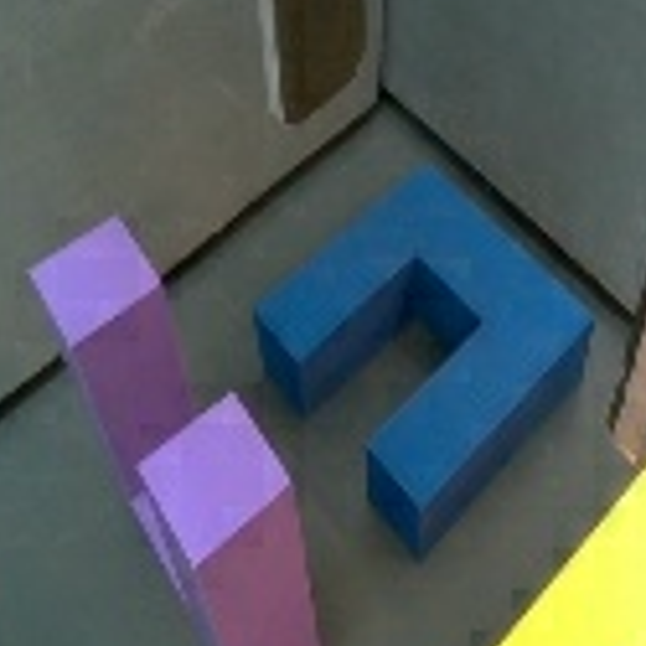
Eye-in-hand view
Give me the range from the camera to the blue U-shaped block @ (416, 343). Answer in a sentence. The distance from the camera to the blue U-shaped block @ (416, 343) is 14.2in.
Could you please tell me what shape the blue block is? The blue block is U-shaped, with square corners.
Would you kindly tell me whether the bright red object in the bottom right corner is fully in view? The bright object in the bottom right corner is actually yellow rather than red, and it is only partly in view.
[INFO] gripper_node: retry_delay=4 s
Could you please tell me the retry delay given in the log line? The retry delay is 4 s.
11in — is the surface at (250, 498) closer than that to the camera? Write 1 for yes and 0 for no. 1
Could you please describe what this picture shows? A blue U-shaped block lies flat in the corner of a grey-walled area, with a purple block with two upright prongs beside it and part of something bright yellow at the bottom right.
